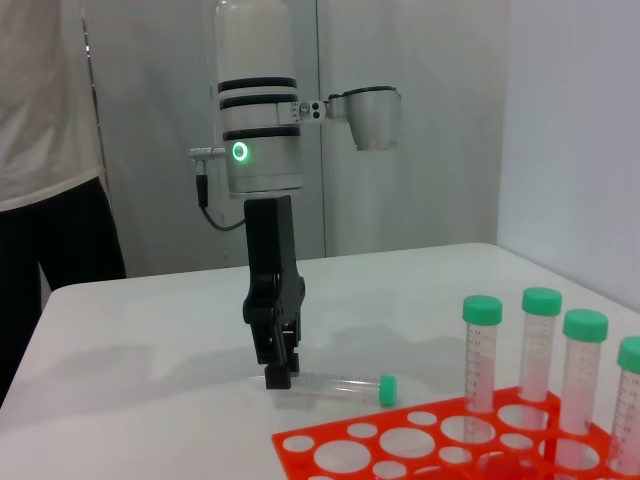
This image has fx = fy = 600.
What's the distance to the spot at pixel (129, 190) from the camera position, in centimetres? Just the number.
170.9

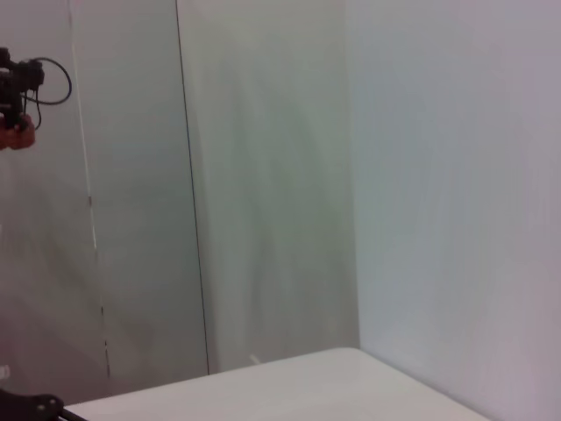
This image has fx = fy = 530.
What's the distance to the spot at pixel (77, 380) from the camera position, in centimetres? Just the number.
157.0

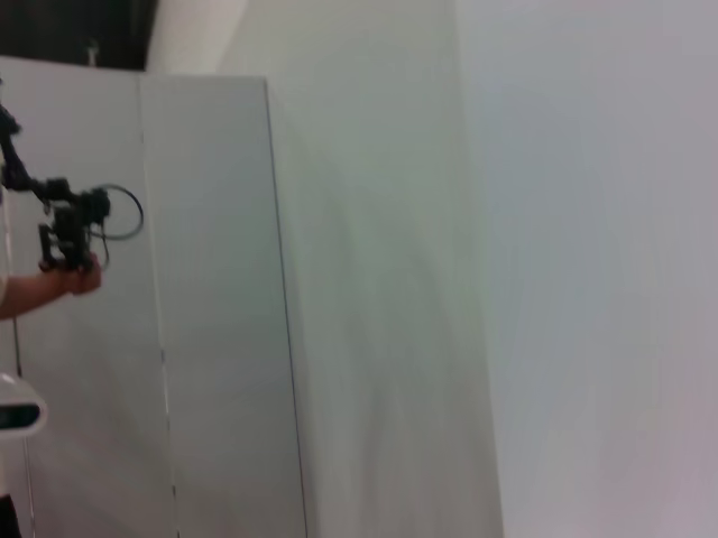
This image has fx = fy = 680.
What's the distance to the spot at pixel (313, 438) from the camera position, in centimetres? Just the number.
152.8

